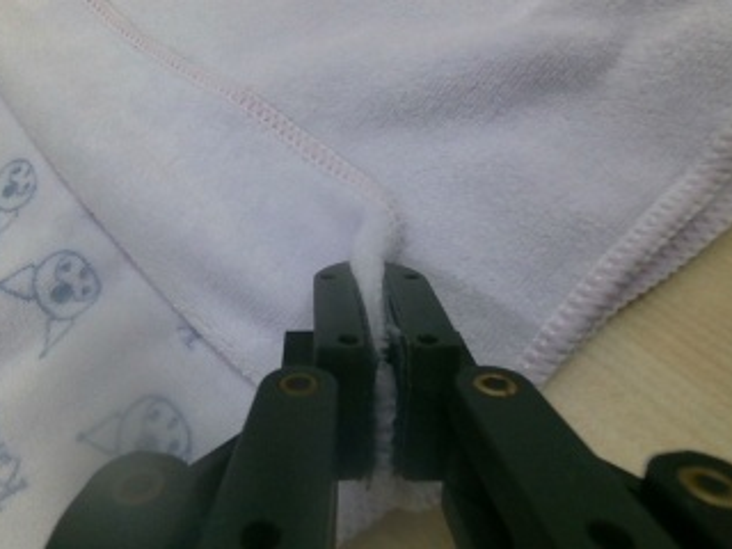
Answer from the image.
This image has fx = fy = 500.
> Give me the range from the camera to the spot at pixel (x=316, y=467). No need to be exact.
0.05 meters
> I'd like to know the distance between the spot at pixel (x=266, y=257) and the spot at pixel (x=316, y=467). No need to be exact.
0.07 meters
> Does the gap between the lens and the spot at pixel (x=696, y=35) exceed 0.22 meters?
No
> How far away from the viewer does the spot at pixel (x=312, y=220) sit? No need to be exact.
0.12 meters
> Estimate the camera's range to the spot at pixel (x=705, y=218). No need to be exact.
0.10 meters
